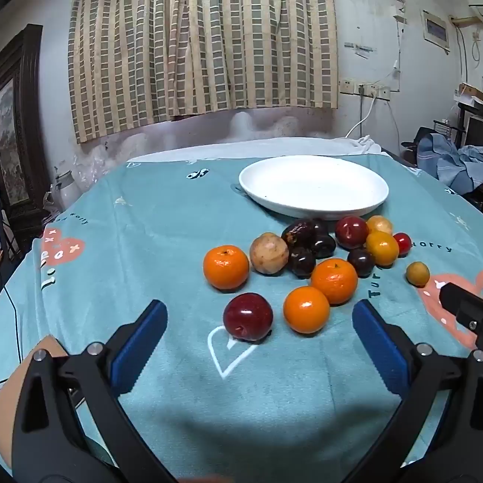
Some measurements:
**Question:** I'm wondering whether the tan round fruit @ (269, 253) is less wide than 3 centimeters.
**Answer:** No.

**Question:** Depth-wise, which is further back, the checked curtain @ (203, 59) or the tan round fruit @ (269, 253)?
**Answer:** The checked curtain sits farther back.

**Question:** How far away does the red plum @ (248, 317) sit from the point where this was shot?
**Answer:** Close to 16.2 centimeters.

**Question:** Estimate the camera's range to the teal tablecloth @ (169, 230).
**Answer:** The depth is 31.2 centimeters.

